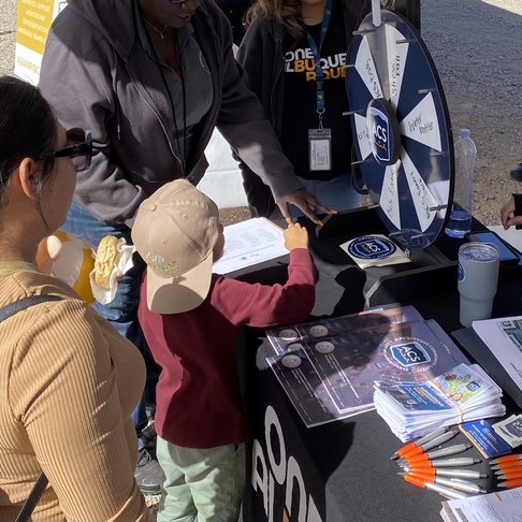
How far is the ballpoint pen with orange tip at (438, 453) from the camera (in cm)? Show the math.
Opposite edges: (405, 462), (471, 445)
Real size ≈ 13.4 cm
Size in pixels = √((471 - 405)² + (462 - 445)²) = 68 px
Focal length ≈ 740 px
Depth = focal length × real size / size in pixels = 740 × 13.4 / 68 = 145.8 cm
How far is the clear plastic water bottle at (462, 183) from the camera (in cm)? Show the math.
Opposite edges: (469, 130), (456, 238)
Real size ≈ 32.7 cm
Size in pixels = √((469 - 456)² + (238 - 130)²) = 109 px
Depth = focal length × real size / size in pixels = 740 × 32.7 / 109 = 222.0 cm
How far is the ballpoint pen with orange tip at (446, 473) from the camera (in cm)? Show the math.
Opposite edges: (412, 474), (485, 474)
Real size ≈ 13.9 cm
Size in pixels = 485 - 412 = 73 px
Depth = focal length × real size / size in pixels = 740 × 13.9 / 73 = 140.9 cm
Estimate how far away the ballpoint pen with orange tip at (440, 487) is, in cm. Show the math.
Opposite edges: (399, 474), (474, 495)
Real size ≈ 14.5 cm
Size in pixels = √((474 - 399)² + (495 - 474)²) = 78 px
Depth = focal length × real size / size in pixels = 740 × 14.5 / 78 = 137.6 cm
